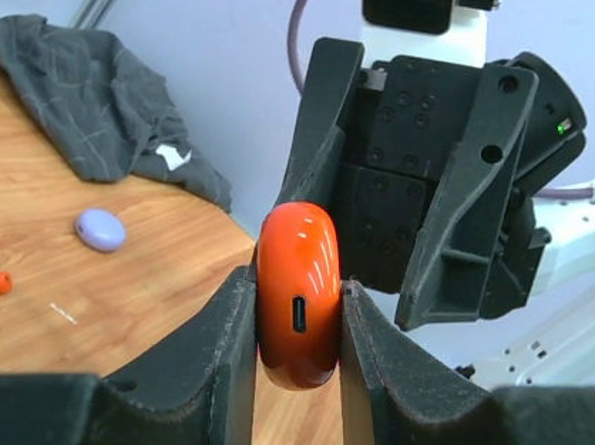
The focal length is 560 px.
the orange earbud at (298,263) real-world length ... 4.5 cm.
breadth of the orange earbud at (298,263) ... 1.9 cm.
